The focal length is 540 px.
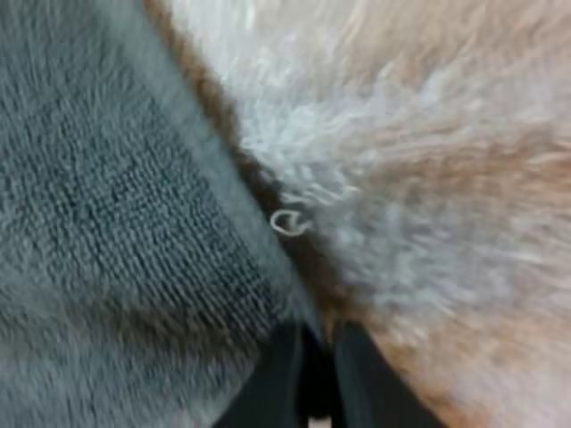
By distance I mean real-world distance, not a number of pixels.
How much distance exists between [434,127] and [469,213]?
2.0 cm

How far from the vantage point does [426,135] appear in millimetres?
110

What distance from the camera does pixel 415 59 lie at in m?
0.107

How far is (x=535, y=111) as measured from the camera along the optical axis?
106 mm

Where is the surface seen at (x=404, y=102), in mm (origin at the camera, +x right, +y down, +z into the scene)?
(22, -24, 108)

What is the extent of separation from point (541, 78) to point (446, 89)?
0.057ft

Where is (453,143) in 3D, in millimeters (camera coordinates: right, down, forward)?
(33, -16, 110)

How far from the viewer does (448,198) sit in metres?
0.114

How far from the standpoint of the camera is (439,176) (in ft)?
0.371

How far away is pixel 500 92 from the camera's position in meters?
0.106

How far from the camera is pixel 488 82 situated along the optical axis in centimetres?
10.6

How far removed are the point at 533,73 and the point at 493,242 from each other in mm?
34

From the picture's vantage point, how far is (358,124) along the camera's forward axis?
112mm

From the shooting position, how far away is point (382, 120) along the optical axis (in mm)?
110

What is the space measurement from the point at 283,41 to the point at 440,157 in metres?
0.040

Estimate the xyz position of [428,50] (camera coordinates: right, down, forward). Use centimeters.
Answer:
(2.6, -3.3, 10.6)
